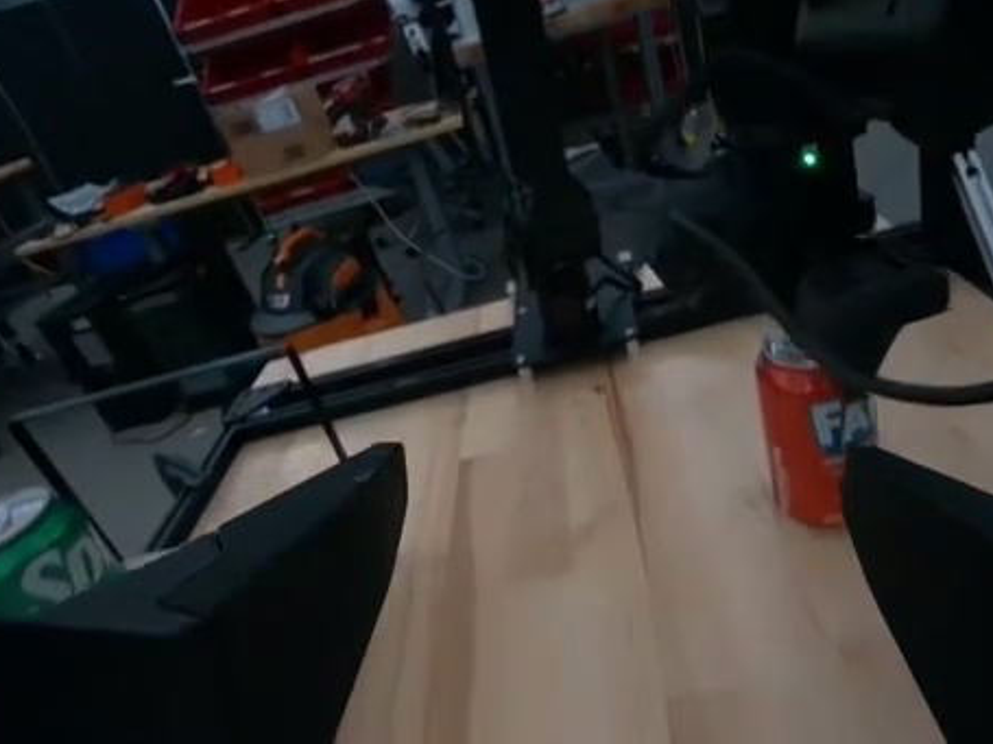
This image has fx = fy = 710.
How far left/right, up/down and in/out from the fingertips is the green can at pixel column 22, row 557?
1. left: 0.289 m, up: 0.162 m, forward: 0.203 m
2. right: 0.289 m, down: 0.162 m, forward: 0.203 m
3. left: 0.289 m, down: 0.162 m, forward: 0.203 m
4. right: 0.289 m, up: 0.162 m, forward: 0.203 m

3

